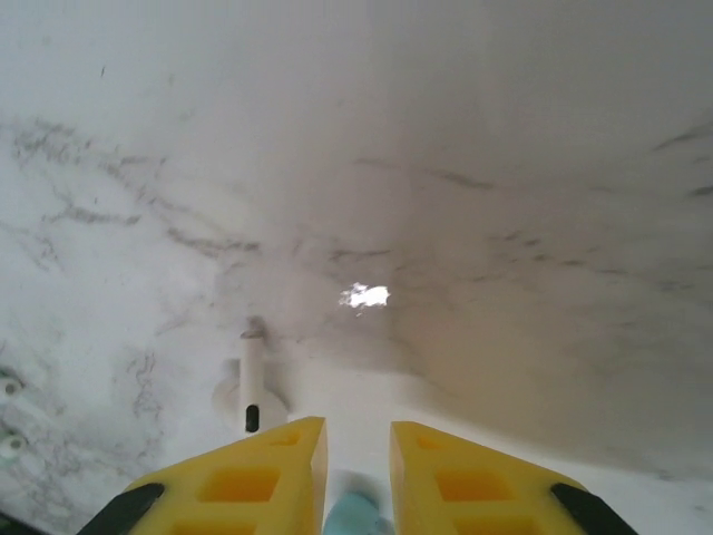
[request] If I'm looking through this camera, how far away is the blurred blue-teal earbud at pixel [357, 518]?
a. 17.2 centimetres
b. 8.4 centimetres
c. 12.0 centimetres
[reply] c
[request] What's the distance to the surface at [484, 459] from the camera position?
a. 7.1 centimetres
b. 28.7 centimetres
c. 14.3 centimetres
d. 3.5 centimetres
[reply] a
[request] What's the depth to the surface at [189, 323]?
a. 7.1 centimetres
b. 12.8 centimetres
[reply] b
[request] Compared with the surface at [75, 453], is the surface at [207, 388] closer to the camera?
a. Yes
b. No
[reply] a
